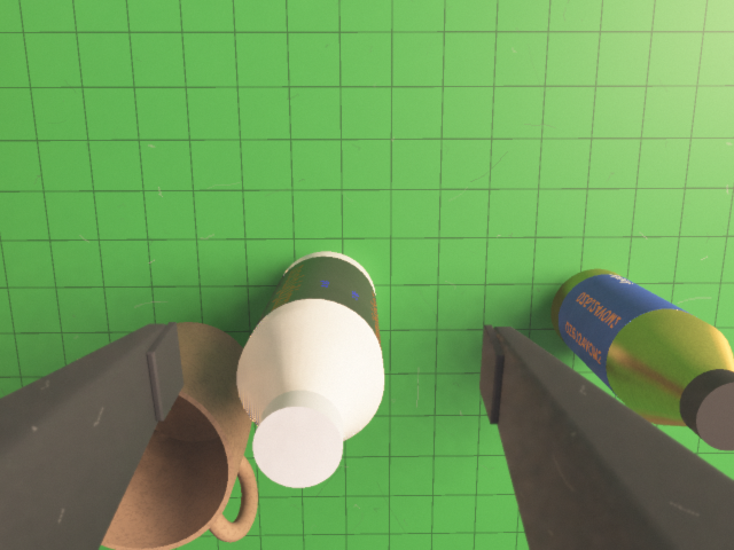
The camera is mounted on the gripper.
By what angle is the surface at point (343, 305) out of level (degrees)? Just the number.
90
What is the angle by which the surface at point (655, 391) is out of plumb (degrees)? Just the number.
26
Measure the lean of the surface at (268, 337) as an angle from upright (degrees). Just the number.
27
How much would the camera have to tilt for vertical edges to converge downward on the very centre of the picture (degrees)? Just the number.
13
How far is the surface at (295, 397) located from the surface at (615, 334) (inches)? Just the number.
6.8
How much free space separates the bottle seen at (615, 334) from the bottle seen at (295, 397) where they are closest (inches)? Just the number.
4.4
